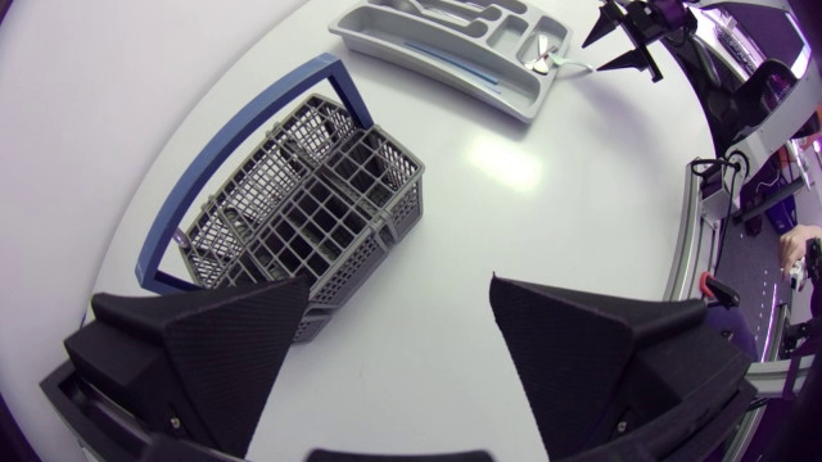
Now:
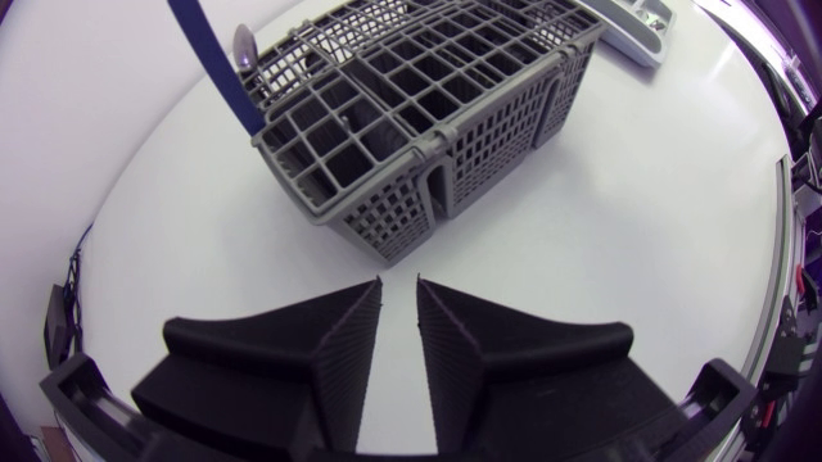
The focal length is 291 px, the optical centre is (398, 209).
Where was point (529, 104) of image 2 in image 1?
[366, 249]
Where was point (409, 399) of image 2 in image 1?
[341, 417]
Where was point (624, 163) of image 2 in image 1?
[482, 233]
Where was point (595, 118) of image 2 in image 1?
[457, 195]
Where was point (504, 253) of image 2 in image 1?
[381, 322]
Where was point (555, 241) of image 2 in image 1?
[418, 310]
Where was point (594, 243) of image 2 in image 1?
[450, 306]
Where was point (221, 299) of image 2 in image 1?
hidden
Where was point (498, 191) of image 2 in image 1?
[373, 279]
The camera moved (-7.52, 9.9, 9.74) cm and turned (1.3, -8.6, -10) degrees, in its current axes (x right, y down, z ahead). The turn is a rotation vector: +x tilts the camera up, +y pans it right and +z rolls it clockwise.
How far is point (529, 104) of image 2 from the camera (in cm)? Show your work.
Match in image 1: (366, 249)
Lens distortion: too large to triangulate
Depth by eye ≈ 15.1 cm
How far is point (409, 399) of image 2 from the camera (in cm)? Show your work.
Match in image 1: (341, 417)
Lens distortion: too large to triangulate
Depth by eye ≈ 17.9 cm
